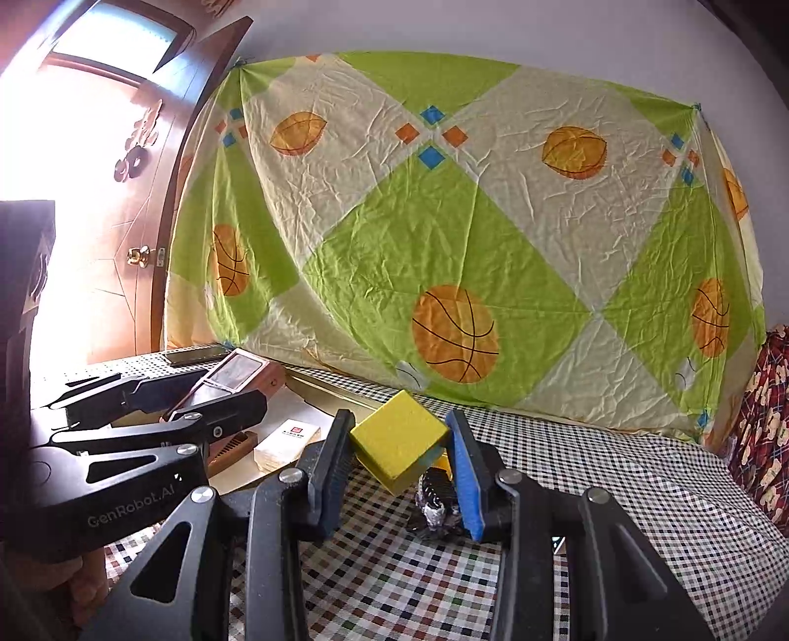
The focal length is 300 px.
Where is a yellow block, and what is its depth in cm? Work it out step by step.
Position in the image: (398, 442)
Edges: (369, 470), (428, 411)
Span in pixels = sqrt((428 - 369)**2 + (470 - 411)**2) = 83 px
Physical span ~ 3.0 cm
Distance = focal length * physical span / span in pixels = 300 * 3.0 / 83 = 10.8 cm
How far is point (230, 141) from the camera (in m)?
0.565
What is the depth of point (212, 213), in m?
0.589
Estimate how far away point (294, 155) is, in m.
0.527
